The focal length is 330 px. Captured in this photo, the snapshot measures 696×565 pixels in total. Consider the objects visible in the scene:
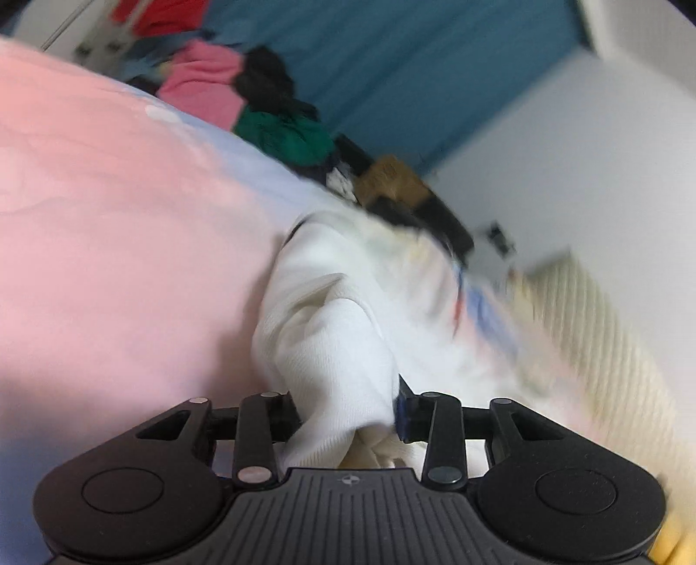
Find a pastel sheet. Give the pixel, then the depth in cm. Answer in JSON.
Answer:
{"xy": [108, 217], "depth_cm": 13.4}

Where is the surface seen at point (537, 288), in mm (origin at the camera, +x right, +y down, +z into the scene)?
(740, -65, 1129)

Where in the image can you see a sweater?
(330, 330)

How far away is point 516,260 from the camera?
1326 millimetres

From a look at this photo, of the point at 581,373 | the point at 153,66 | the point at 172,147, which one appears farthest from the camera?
the point at 581,373

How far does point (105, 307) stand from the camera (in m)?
0.112

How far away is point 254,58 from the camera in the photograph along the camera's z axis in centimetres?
85.6

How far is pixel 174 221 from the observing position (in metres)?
0.172

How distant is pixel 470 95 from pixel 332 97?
0.707 m

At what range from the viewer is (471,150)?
1.483m

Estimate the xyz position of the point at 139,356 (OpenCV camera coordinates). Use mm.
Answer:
(-90, 22, 115)

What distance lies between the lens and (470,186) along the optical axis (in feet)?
4.872

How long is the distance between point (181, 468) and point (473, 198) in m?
1.659

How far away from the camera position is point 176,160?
20.5cm

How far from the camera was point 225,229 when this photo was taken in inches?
8.14

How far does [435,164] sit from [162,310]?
1740 mm

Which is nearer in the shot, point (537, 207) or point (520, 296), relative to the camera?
point (520, 296)

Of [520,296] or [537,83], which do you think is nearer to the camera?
[520,296]

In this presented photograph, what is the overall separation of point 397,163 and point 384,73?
0.426 metres
